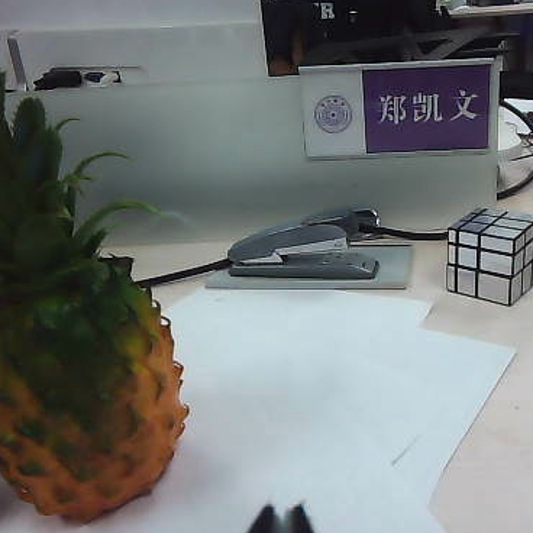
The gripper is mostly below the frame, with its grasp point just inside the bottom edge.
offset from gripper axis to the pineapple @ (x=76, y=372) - Left by 11.5 centimetres, down by 11.8 centimetres.
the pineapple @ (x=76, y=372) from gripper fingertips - 23.1 centimetres.
